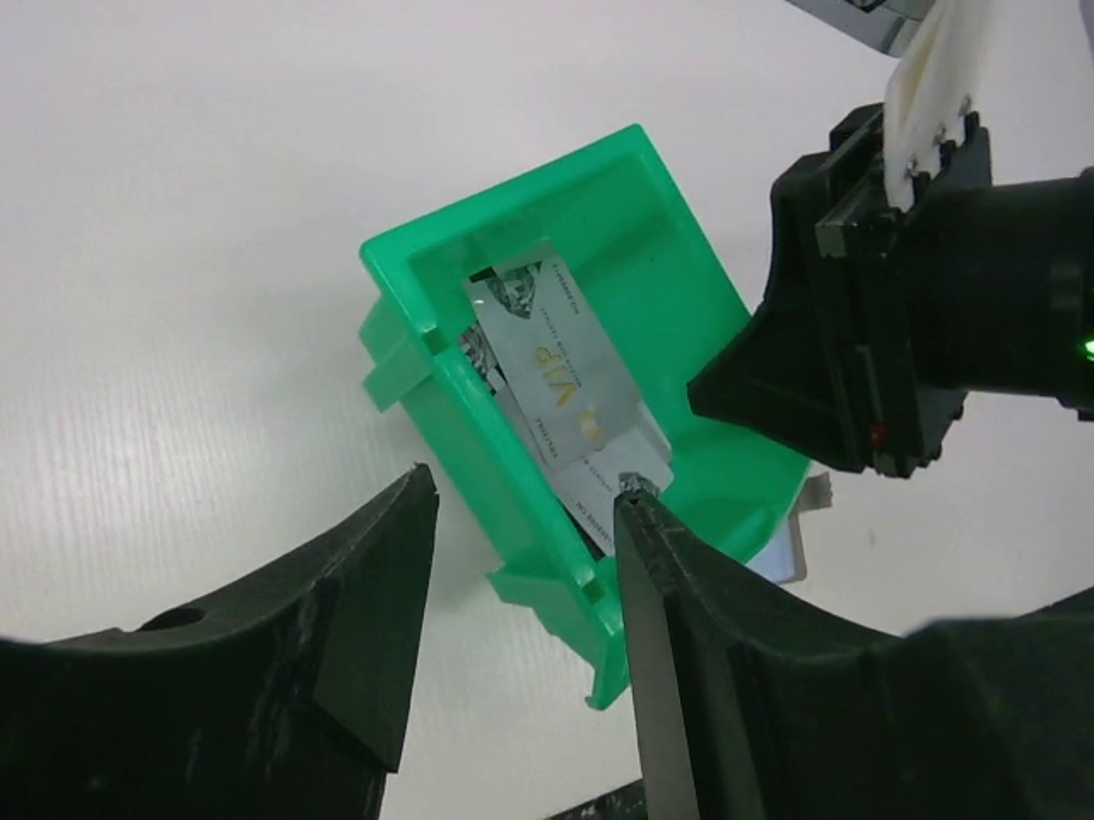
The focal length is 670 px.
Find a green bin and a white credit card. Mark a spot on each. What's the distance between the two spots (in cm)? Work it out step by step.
Green bin: pixel (605, 204), depth ≈ 27.0 cm
White credit card: pixel (575, 392), depth ≈ 29.6 cm
Difference in the image plane ≈ 7.6 cm
Depth difference = 29.6 - 27.0 = 2.6 cm
Straight-line distance = sqrt(difference in the image plane^2 + depth difference^2) = sqrt(7.6^2 + 2.6^2) = 8.0 cm
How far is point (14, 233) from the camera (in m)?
0.296
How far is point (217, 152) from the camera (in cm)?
33.0
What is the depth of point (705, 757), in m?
0.069
